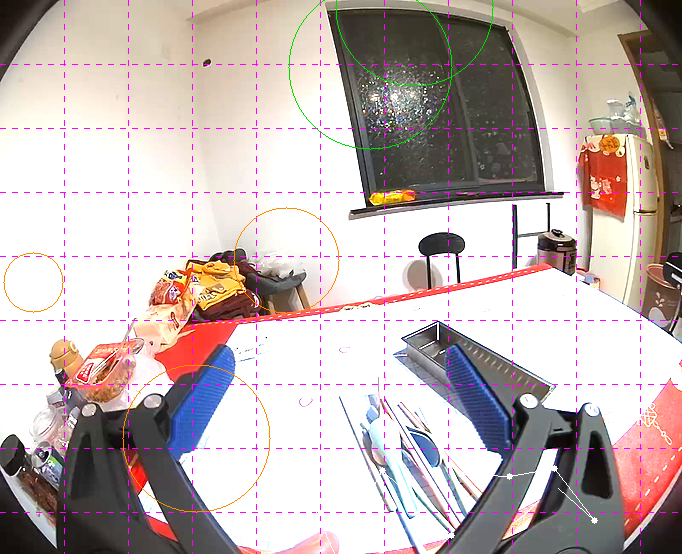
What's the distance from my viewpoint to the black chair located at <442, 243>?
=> 125.9 centimetres
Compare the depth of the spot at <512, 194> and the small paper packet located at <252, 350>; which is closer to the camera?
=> the small paper packet located at <252, 350>
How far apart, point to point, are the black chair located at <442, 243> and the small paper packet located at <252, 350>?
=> 104.7 centimetres
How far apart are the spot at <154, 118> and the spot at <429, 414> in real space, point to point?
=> 138.1 centimetres
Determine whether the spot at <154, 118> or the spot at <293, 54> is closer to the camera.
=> the spot at <154, 118>
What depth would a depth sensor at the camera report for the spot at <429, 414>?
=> 33.6 centimetres
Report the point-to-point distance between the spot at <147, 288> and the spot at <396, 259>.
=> 124.4 centimetres
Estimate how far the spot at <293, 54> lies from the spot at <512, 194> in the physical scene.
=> 159.7 centimetres
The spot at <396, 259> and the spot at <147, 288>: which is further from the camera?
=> the spot at <396, 259>
